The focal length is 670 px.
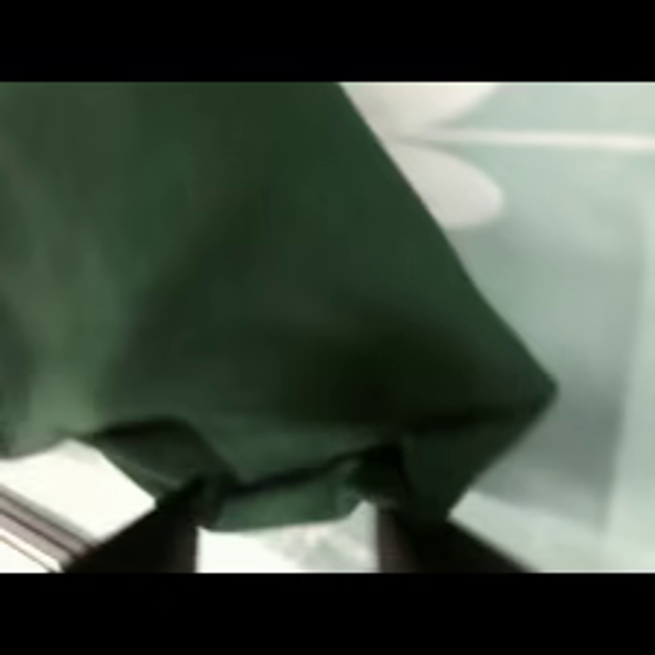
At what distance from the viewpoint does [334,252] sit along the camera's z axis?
0.128 meters

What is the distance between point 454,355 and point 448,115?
43 mm

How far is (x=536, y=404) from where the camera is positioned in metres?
0.128

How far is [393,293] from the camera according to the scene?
0.416 ft

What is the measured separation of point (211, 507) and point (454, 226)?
0.342ft

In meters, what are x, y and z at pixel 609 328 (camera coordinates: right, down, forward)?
(0.057, -0.006, 0.117)

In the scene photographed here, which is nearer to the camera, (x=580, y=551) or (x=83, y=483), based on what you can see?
(x=580, y=551)

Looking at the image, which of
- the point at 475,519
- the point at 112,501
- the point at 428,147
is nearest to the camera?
the point at 428,147

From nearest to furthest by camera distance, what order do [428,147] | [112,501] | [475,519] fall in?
[428,147] → [475,519] → [112,501]

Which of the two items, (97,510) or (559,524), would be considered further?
(97,510)

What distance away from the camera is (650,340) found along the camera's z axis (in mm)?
114

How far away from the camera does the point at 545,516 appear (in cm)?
14.9

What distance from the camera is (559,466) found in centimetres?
13.9

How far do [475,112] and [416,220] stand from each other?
2.0cm

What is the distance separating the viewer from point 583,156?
10.4 cm

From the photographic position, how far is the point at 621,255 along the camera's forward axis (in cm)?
10.9

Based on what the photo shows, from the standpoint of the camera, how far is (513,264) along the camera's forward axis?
121mm

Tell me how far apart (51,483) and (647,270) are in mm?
283

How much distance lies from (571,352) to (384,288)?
0.119 ft

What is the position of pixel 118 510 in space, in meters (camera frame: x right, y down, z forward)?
(-0.072, 0.064, 0.292)

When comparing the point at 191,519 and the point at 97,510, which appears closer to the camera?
the point at 191,519

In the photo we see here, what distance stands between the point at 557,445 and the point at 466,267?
4.4 cm

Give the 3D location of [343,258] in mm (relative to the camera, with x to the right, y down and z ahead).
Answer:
(11, -20, 128)
